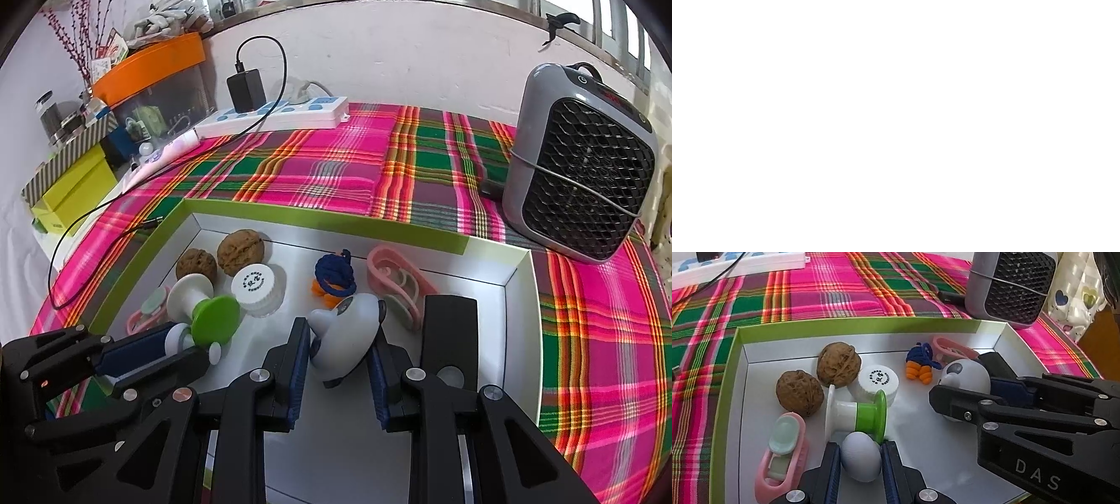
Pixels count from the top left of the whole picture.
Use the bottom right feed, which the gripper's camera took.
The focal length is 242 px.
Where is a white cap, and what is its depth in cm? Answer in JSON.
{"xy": [878, 382], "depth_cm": 15.0}
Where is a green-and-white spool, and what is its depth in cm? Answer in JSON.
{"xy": [856, 417], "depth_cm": 12.5}
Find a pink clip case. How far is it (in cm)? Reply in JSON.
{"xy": [781, 462], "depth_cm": 10.7}
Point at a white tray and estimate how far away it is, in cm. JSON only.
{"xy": [734, 435], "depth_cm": 12.3}
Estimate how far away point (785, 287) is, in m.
0.267
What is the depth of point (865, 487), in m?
0.124
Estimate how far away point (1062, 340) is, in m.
0.294
